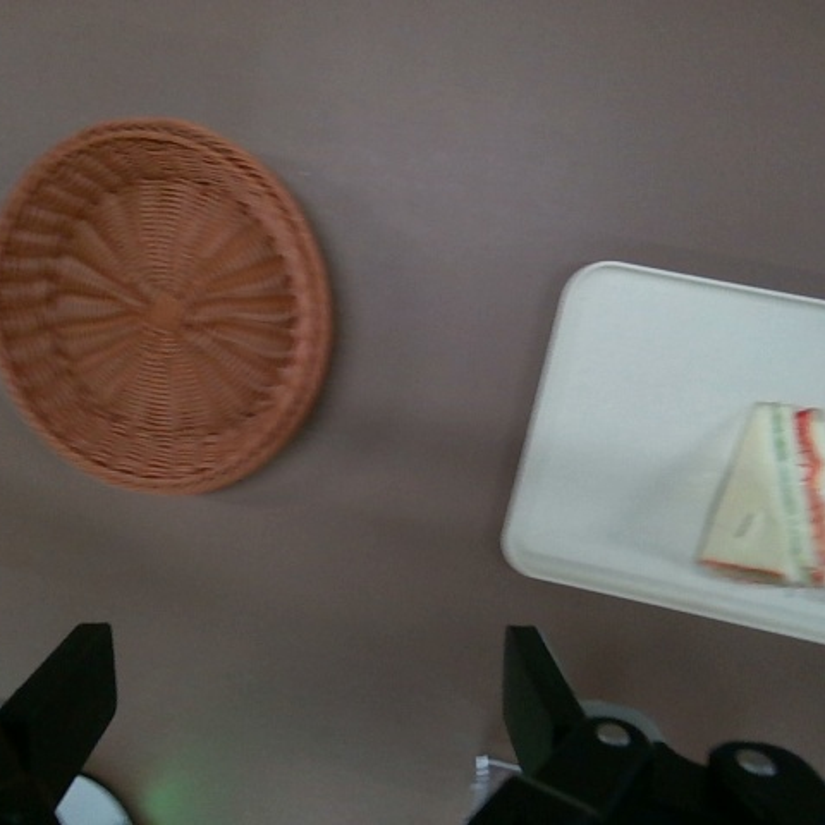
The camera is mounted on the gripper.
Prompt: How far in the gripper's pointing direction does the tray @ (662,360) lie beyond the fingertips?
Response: Close to 36.9 centimeters.

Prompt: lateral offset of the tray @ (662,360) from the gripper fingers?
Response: Roughly 24.9 centimeters to the right.

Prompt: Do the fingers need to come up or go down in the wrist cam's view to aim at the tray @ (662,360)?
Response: Shift up.

